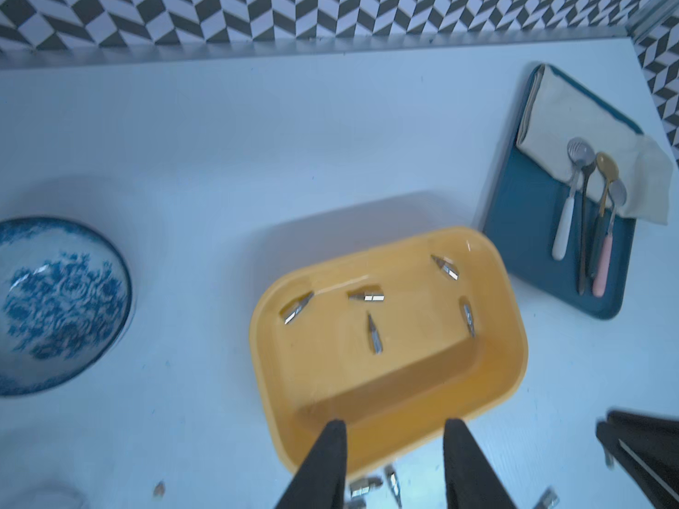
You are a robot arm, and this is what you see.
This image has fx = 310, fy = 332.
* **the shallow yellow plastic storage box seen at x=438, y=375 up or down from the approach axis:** down
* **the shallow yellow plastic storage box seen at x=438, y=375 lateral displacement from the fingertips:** 8cm right
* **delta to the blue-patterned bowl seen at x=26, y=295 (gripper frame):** 27cm left; 6cm down; 14cm forward
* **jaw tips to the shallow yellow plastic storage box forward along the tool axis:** 18cm
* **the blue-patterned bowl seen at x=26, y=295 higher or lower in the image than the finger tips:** higher
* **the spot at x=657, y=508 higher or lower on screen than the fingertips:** lower
